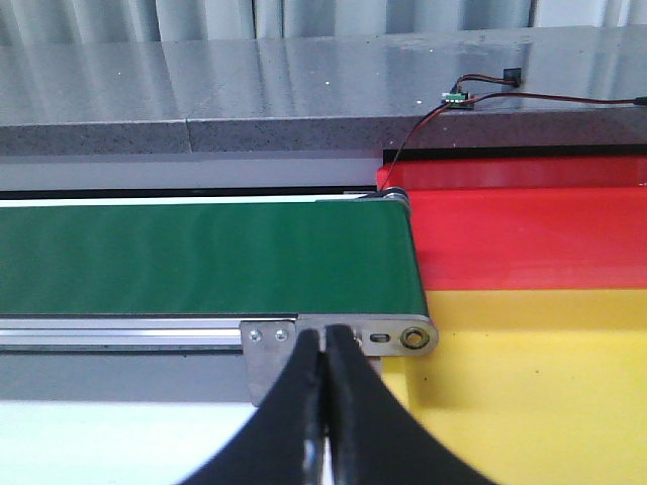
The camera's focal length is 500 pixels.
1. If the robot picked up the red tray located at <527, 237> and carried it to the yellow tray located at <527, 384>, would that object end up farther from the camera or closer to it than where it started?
closer
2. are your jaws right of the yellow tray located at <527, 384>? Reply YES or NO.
NO
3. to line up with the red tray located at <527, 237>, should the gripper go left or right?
right
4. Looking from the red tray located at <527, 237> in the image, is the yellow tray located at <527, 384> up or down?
down
